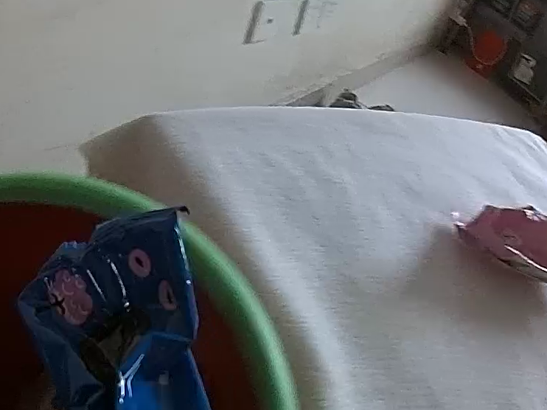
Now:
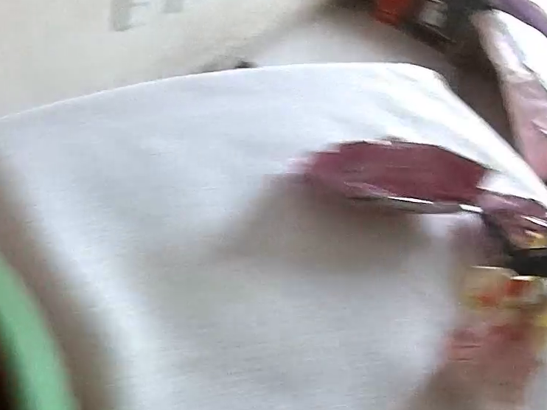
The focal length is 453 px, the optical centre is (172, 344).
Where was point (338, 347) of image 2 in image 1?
[484, 395]
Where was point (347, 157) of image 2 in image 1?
[506, 222]
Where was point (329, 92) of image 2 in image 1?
[467, 150]
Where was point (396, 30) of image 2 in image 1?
[487, 82]
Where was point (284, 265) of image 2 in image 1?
[446, 313]
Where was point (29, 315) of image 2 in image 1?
[267, 323]
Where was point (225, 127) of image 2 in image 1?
[391, 168]
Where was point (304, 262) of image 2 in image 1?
[460, 313]
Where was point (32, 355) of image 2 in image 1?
[274, 365]
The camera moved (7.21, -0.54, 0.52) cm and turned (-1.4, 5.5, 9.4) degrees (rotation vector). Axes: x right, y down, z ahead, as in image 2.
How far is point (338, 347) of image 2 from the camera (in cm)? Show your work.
In image 1: (484, 395)
Lens distortion: too large to triangulate
Depth ≈ 22.1 cm
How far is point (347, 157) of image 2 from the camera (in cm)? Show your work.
In image 1: (506, 222)
Lens distortion: too large to triangulate
Depth ≈ 24.1 cm
